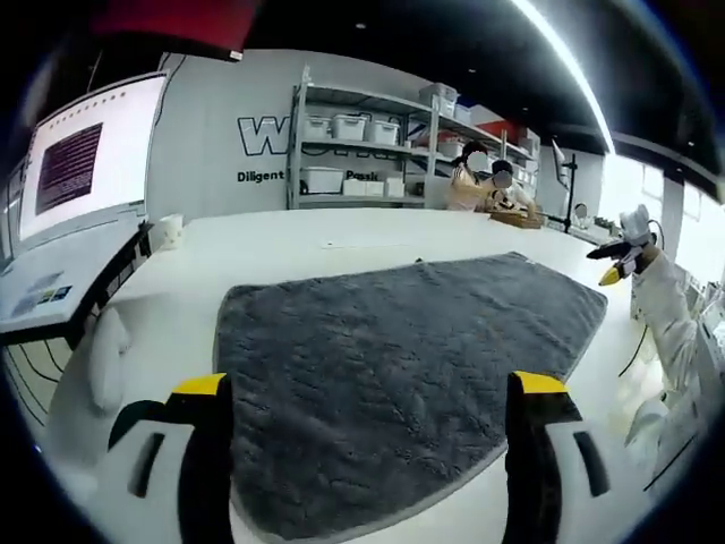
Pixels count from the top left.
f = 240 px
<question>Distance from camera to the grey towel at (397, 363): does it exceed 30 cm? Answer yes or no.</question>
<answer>no</answer>
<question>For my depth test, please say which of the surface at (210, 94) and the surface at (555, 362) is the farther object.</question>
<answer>the surface at (210, 94)</answer>
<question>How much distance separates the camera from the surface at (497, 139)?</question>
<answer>about 287.1 cm</answer>
